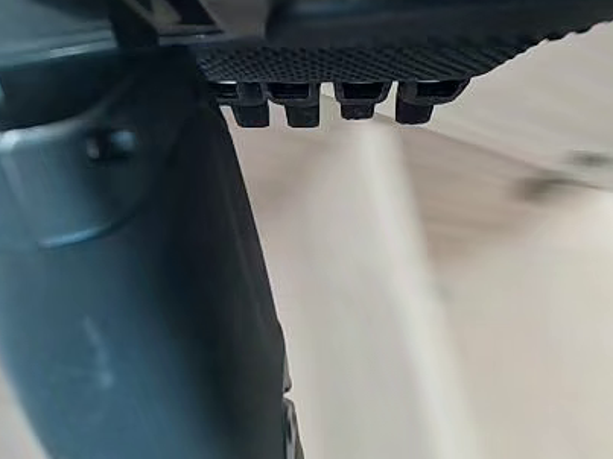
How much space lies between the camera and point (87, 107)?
4.8 centimetres

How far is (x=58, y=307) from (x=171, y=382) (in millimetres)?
16

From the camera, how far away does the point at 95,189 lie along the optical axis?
4.9 cm

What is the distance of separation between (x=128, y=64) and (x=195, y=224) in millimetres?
19

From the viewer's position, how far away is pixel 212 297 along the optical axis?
0.061 metres

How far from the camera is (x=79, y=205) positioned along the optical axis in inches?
1.94

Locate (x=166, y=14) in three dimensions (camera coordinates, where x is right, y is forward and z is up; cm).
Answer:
(-1.6, 5.4, 2.5)

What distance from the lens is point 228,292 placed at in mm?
64

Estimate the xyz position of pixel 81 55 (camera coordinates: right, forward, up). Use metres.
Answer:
(-0.024, 0.051, 0.018)

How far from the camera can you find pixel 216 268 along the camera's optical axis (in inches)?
2.42

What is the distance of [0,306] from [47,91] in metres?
0.024

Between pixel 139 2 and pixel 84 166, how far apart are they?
0.019 meters

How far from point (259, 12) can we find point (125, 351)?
4.3 cm

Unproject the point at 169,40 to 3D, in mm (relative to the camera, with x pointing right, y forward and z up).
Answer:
(-17, 59, 24)

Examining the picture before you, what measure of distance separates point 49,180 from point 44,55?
0.045 feet

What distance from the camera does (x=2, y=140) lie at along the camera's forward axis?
0.046 meters

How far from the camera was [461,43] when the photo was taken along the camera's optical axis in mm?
64

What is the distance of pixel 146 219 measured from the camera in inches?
2.07
